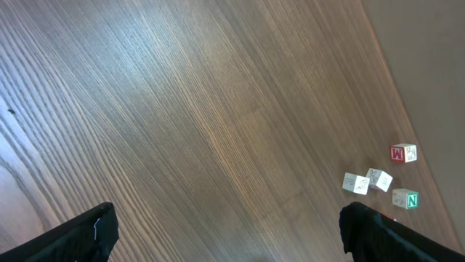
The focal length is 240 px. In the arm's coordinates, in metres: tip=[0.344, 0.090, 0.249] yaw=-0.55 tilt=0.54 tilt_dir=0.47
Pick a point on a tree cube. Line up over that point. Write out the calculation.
Tree cube: at (380, 178)
Where the gripper would land: (179, 153)
Offset right in the image ~ 0.353 m
Offset up in the image ~ -0.049 m
Image right, in the arm's axes = (cos(yaw), sin(yaw)) = (cos(-0.55), sin(-0.55)) = (0.853, -0.523)
Image up, in the arm's axes = (-sin(yaw), cos(yaw)) = (0.523, 0.853)
Move = offset right * image right + offset up * image up = 0.353 * (0.853, -0.523) + (-0.049) * (0.523, 0.853) = (0.275, -0.226) m
Target = tip + move = (0.344, 0.090) + (0.275, -0.226) = (0.619, -0.136) m
Length of the move = sqrt(0.275**2 + (-0.226)**2) = 0.356 m
Lined up before moving (within 0.02 m)? 0.356 >= 0.02, so no
